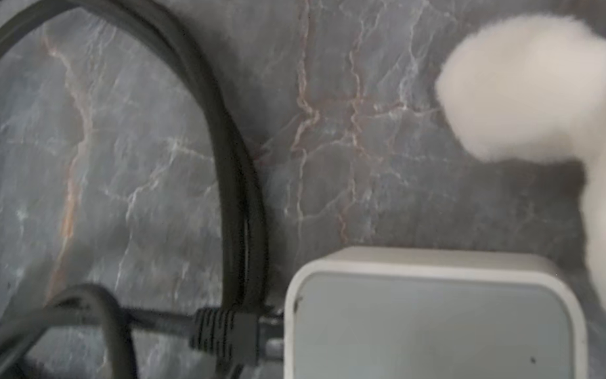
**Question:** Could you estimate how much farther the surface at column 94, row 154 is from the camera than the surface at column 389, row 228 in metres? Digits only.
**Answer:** 0.060

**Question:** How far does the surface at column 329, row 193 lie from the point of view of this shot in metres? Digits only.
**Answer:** 0.137

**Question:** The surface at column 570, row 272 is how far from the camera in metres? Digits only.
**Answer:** 0.102

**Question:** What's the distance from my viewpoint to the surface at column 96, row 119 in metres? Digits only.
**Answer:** 0.187

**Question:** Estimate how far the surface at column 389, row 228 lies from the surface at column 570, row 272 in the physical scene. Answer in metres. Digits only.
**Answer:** 0.050

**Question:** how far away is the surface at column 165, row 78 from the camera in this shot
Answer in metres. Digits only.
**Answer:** 0.169

